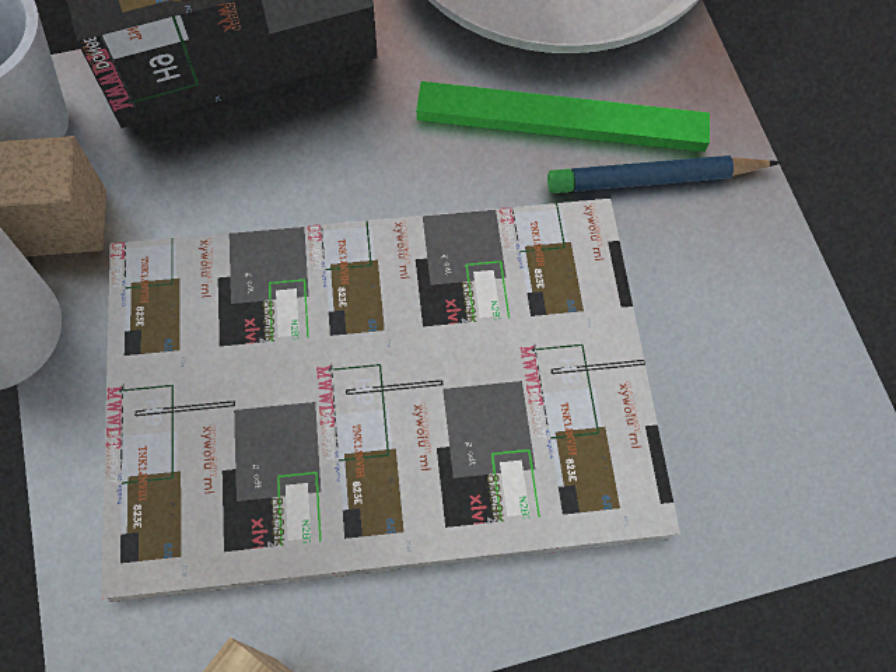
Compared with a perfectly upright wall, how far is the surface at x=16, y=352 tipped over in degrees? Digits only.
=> 1
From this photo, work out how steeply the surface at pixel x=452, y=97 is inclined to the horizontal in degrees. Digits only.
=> 0
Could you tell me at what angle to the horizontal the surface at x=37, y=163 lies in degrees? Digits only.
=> 0
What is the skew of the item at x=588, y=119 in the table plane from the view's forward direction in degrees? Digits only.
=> 86
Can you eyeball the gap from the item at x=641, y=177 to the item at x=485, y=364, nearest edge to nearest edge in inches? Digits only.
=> 0.3
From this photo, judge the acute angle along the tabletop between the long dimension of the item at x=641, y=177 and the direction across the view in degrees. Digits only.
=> 6
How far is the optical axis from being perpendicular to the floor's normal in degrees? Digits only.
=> 67
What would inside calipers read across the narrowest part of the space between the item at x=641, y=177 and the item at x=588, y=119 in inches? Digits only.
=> 0.3
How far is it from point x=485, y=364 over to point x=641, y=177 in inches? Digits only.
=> 4.8
